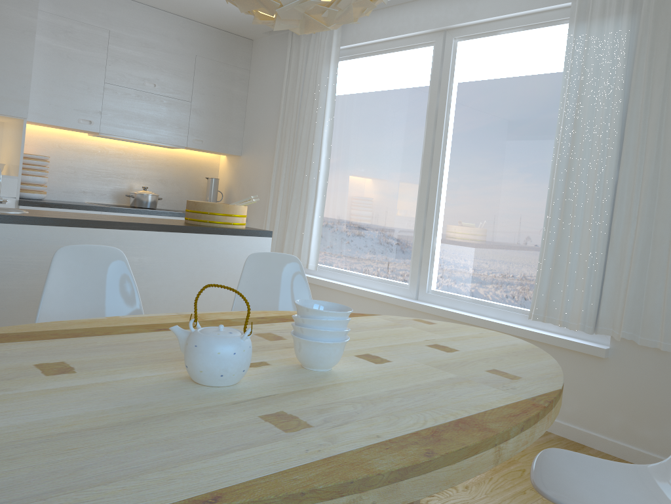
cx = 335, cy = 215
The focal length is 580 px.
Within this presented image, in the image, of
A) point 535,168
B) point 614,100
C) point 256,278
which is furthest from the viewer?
point 535,168

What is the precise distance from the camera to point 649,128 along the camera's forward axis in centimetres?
295

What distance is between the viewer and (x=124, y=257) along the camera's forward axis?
2.26 meters

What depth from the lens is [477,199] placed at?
3850 mm

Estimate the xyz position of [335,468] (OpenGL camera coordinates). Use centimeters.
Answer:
(0, -40, -91)

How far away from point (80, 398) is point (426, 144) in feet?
11.1

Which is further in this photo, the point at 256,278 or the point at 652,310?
the point at 652,310

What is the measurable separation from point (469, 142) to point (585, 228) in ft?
3.53

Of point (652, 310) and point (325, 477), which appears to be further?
point (652, 310)

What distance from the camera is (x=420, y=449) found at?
1.02 m

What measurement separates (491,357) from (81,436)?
48.6 inches

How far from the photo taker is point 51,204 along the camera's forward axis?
441 cm

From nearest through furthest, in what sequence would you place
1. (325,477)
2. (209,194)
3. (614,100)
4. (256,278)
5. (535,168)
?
(325,477) → (256,278) → (614,100) → (535,168) → (209,194)

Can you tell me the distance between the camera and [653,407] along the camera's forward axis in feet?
9.55

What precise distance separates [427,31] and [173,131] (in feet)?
8.06

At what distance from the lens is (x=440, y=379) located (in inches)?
58.2

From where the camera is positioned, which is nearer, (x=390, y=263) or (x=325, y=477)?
(x=325, y=477)

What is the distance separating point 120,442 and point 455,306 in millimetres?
3183

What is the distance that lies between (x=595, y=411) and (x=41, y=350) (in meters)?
2.82

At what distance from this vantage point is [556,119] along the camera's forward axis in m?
3.48

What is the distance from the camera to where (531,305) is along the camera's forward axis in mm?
3366

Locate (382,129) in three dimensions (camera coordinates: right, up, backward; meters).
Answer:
(0.37, 0.67, -4.52)

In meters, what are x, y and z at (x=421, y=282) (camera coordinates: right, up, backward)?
(0.61, -0.47, -4.10)
